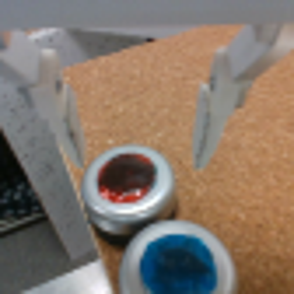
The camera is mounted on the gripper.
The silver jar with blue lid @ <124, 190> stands 45 mm high.
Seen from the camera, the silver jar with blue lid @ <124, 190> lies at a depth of 251 mm.
